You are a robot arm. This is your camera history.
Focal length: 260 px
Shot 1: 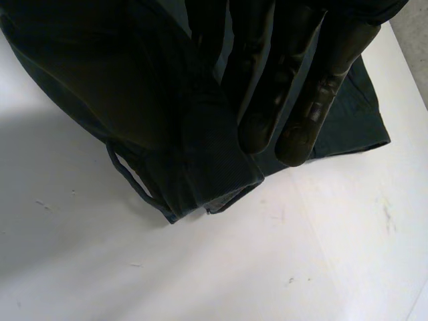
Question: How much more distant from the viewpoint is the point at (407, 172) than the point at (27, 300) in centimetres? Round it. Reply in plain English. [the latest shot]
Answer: It's 30 centimetres farther away.

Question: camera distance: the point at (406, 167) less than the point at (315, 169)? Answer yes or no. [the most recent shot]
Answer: no

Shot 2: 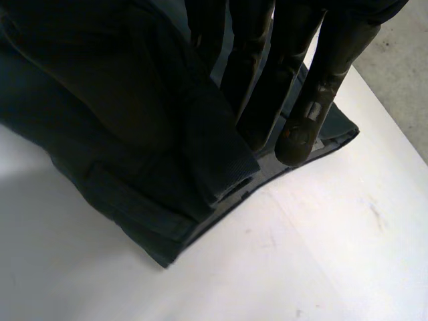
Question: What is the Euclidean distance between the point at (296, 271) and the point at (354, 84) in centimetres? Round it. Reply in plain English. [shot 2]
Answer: About 49 centimetres, straight-line.

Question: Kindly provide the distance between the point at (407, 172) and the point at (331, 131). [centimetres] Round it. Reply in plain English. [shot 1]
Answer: Roughly 22 centimetres.

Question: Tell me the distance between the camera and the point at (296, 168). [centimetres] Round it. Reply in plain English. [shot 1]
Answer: 26 centimetres or so.

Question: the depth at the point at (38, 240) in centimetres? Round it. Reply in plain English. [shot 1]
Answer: It's about 14 centimetres away.

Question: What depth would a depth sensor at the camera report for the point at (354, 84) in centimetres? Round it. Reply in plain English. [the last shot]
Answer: Close to 56 centimetres.

